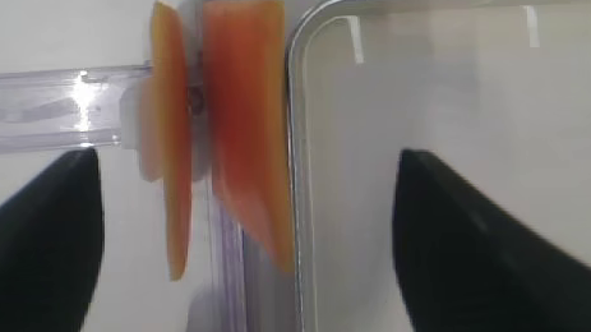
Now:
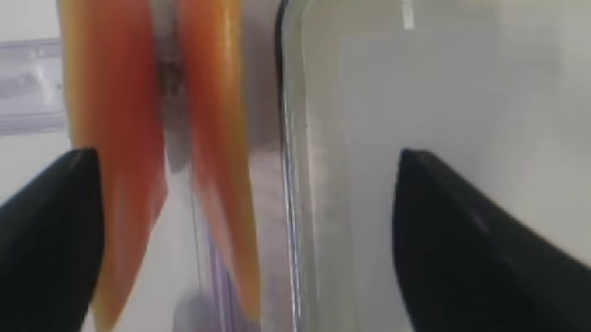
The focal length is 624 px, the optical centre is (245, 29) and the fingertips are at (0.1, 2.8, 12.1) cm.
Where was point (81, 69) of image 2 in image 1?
[165, 87]
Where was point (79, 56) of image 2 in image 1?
[164, 76]
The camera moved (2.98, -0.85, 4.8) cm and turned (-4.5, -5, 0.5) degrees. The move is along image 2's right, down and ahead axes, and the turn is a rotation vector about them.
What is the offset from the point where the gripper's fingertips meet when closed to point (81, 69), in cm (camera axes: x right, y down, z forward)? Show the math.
Same point in image 1: (165, 87)
Lens distortion: small
Without the rotation = (165, 87) rotated by (4.5, 5, -0.5) degrees = (220, 38)
Disparity in x = 220 − 81 = 139 px
Pixels from centre = 220 − 245 = -25 px
Depth = (focal length × move right − pixels from centre × move ahead) ÷ disparity = (624 × 2.98 − (-25) × 4.8) ÷ 139 = (1859.52 − (-120)) ÷ 139 = 1979.52 ÷ 139 = 14.2 cm
Right of the camera = (x − centre x) × depth ÷ focal length = (81 − 245) × 14.2 ÷ 624 = -3.7 cm
Down from the camera = (y − centre y) × depth ÷ focal length = (69 − 29) × 14.2 ÷ 624 = 0.9 cm
Offset = (right, down, depth) − fingertips = (-3.7, 0.9, 14.2) − (0.1, 2.8, 12.1) = (-3.8, -1.9, 2.1) cm
Is that point where the fingertips would close? no
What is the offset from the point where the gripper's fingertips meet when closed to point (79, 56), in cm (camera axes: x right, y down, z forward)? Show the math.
Same point in image 1: (164, 76)
Lens distortion: small
Without the rotation = (164, 76) rotated by (4.5, 5, -0.5) degrees = (219, 27)
Disparity in x = 219 − 79 = 140 px
Pixels from centre = 219 − 245 = -26 px
Depth = (focal length × move right − pixels from centre × move ahead) ÷ disparity = (624 × 2.98 − (-26) × 4.8) ÷ 140 = (1859.52 − (-124.8)) ÷ 140 = 1984.32 ÷ 140 = 14.2 cm
Right of the camera = (x − centre x) × depth ÷ focal length = (79 − 245) × 14.2 ÷ 624 = -3.8 cm
Down from the camera = (y − centre y) × depth ÷ focal length = (56 − 29) × 14.2 ÷ 624 = 0.6 cm
Offset = (right, down, depth) − fingertips = (-3.8, 0.6, 14.2) − (0.1, 2.8, 12.1) = (-3.9, -2.2, 2.1) cm
Is that point where the fingertips would close? no
